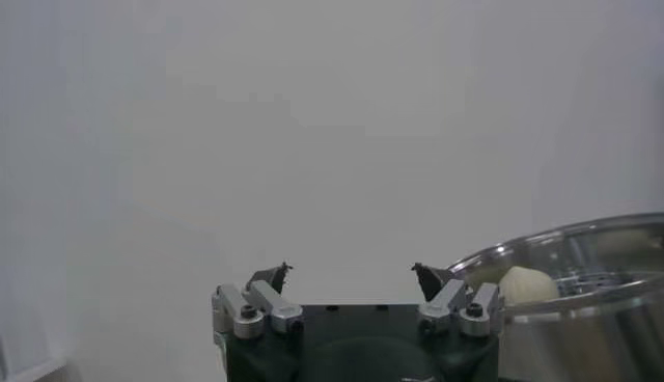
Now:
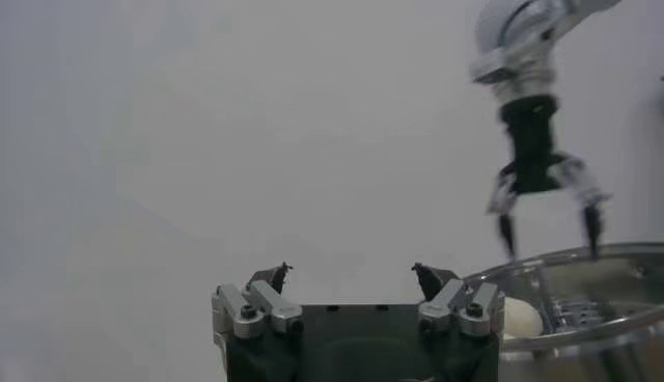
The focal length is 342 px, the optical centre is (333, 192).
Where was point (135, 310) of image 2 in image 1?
[166, 283]
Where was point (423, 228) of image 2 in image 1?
[441, 204]
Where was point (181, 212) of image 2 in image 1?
[205, 190]
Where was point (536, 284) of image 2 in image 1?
[554, 256]
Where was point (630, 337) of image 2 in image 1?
[645, 299]
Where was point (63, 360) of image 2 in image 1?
[104, 328]
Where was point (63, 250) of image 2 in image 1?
[97, 228]
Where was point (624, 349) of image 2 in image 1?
[639, 310]
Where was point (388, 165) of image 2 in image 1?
[405, 141]
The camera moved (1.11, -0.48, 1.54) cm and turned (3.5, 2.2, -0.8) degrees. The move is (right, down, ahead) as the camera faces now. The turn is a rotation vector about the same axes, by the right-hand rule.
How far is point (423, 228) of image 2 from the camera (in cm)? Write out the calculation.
Match in image 1: (441, 204)
Lens distortion: small
Corrected for the turn = (441, 204) rotated by (-3.5, -2.2, 0.8) degrees = (427, 226)
Parallax in x = 427 − 423 = 4 px, too small to triangulate
Depth ≈ 71.9 cm
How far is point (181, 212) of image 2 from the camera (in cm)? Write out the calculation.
Match in image 1: (205, 190)
Lens distortion: small
Corrected for the turn = (205, 190) rotated by (-3.5, -2.2, 0.8) degrees = (190, 209)
Parallax in x = 190 − 181 = 9 px, too small to triangulate
Depth ≈ 66.2 cm
